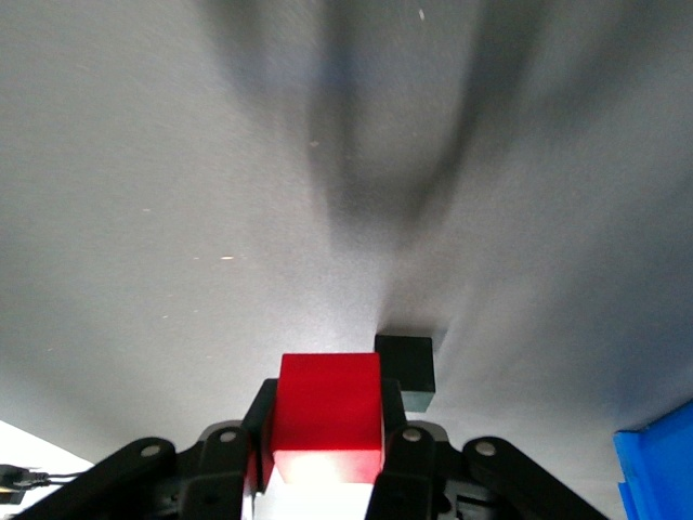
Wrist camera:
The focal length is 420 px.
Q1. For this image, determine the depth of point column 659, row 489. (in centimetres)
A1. 35.1 cm

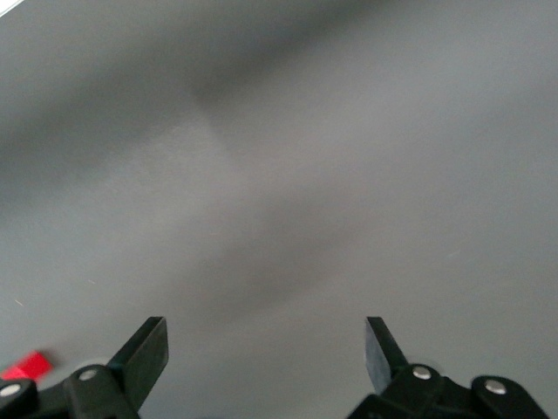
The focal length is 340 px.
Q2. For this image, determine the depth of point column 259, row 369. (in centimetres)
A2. 51.1 cm

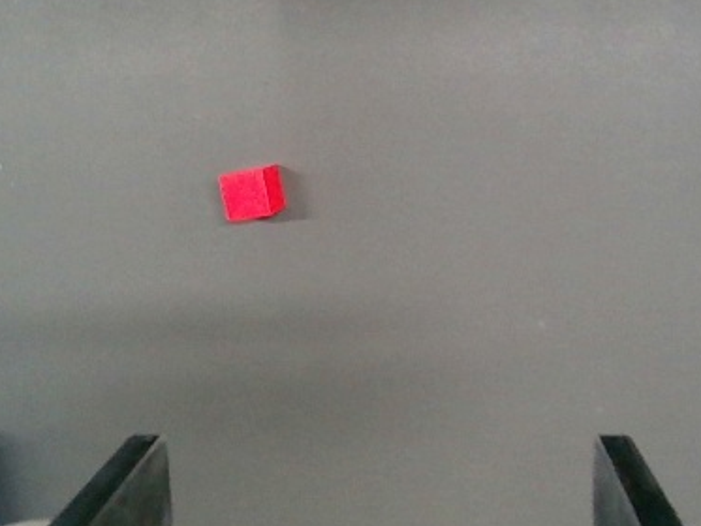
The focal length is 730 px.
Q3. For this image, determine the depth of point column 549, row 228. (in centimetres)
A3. 56.6 cm

